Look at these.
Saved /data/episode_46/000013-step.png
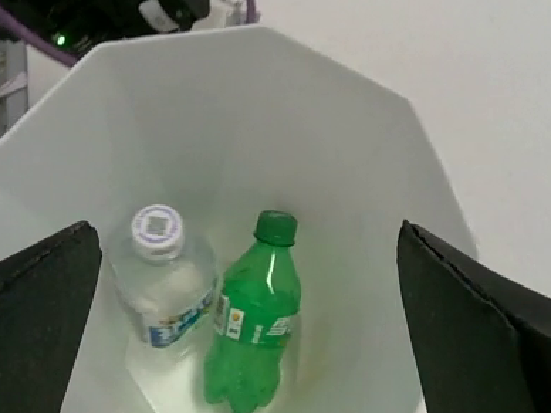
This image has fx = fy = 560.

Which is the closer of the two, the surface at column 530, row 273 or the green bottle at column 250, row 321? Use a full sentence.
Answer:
Out of the surface at column 530, row 273 and the green bottle at column 250, row 321, closest to the camera is the green bottle at column 250, row 321.
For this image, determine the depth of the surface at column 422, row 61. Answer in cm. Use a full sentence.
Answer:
The surface at column 422, row 61 is at a depth of 66.0 centimetres.
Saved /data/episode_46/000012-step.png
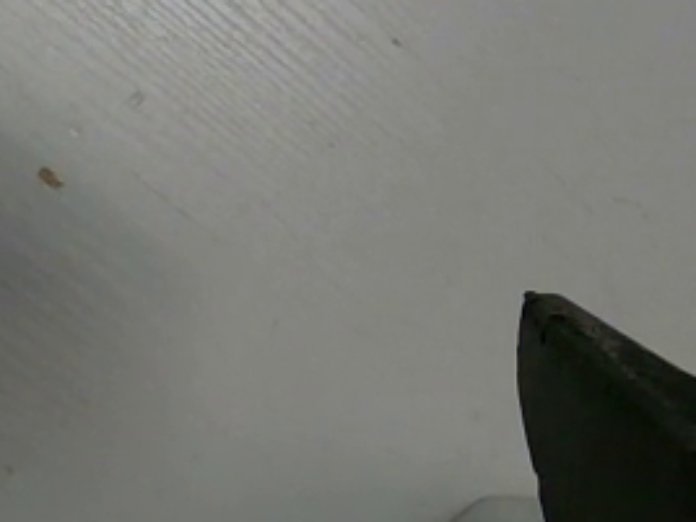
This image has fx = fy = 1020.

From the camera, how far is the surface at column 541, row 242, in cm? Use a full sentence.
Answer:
The estimated depth of the surface at column 541, row 242 from the camera is 32.3 centimetres.
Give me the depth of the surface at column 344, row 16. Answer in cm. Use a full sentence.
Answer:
Relative to the camera, the surface at column 344, row 16 sits at a depth of 27.1 centimetres.
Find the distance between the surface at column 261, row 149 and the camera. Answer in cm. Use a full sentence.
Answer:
In this image, the depth of the surface at column 261, row 149 is roughly 27.2 centimetres.
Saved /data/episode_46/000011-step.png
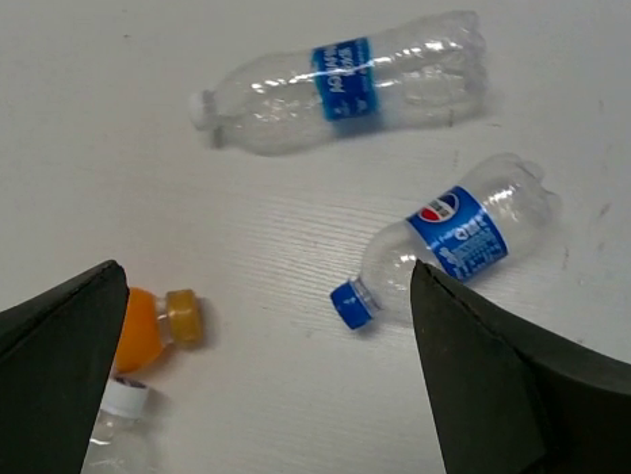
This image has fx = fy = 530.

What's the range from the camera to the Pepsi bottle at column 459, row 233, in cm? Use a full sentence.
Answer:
The Pepsi bottle at column 459, row 233 appears at a camera distance of 33.0 centimetres.
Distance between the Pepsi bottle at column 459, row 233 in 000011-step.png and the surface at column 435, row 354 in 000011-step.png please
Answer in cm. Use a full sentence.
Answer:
Measured in 3D, the distance from the Pepsi bottle at column 459, row 233 in 000011-step.png to the surface at column 435, row 354 in 000011-step.png is 21.3 centimetres.
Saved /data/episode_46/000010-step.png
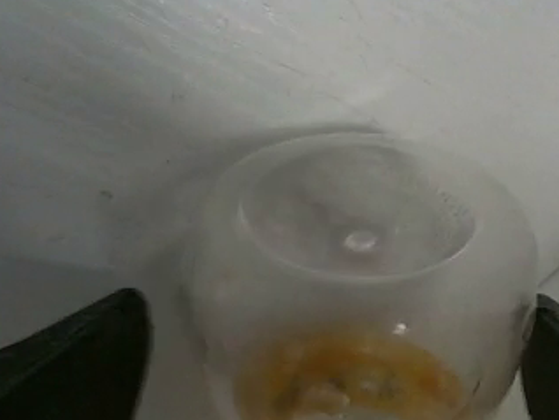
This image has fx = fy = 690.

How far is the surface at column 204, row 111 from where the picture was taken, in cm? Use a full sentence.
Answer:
From the lens, the surface at column 204, row 111 is about 14.4 centimetres away.
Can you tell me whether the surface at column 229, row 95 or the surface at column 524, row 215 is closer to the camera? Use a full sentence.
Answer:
Between the surface at column 524, row 215 and the surface at column 229, row 95, the nearer to the camera turns out to be the surface at column 229, row 95.
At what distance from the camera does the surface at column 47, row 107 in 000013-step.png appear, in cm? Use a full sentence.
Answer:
Seen from the camera, the surface at column 47, row 107 in 000013-step.png lies at a depth of 27.0 centimetres.
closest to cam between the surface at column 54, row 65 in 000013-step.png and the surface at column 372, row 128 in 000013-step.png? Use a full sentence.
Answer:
Out of the surface at column 54, row 65 in 000013-step.png and the surface at column 372, row 128 in 000013-step.png, closest to the camera is the surface at column 372, row 128 in 000013-step.png.
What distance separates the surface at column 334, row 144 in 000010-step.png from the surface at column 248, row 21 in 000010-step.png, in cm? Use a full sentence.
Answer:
From the surface at column 334, row 144 in 000010-step.png to the surface at column 248, row 21 in 000010-step.png it is 3.3 centimetres.
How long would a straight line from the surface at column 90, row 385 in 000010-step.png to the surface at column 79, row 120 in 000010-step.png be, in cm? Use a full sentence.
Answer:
A string stretched from the surface at column 90, row 385 in 000010-step.png to the surface at column 79, row 120 in 000010-step.png would measure 5.0 centimetres.
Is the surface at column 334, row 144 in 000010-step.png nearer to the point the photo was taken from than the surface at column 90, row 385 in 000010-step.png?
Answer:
no
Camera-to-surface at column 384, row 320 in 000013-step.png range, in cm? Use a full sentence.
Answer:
In camera coordinates, the surface at column 384, row 320 in 000013-step.png has a depth of 32.3 centimetres.
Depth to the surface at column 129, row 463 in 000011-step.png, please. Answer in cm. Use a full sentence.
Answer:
The camera sees the surface at column 129, row 463 in 000011-step.png at a depth of 39.6 centimetres.
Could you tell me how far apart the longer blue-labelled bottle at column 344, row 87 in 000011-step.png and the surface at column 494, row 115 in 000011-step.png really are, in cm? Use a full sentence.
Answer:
The distance from the longer blue-labelled bottle at column 344, row 87 in 000011-step.png to the surface at column 494, row 115 in 000011-step.png is 11.8 centimetres.
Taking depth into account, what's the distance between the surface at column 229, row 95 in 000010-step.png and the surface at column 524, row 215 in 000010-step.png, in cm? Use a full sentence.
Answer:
A string stretched from the surface at column 229, row 95 in 000010-step.png to the surface at column 524, row 215 in 000010-step.png would measure 8.8 centimetres.
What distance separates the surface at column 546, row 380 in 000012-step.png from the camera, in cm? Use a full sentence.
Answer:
Relative to the camera, the surface at column 546, row 380 in 000012-step.png sits at a depth of 13.7 centimetres.
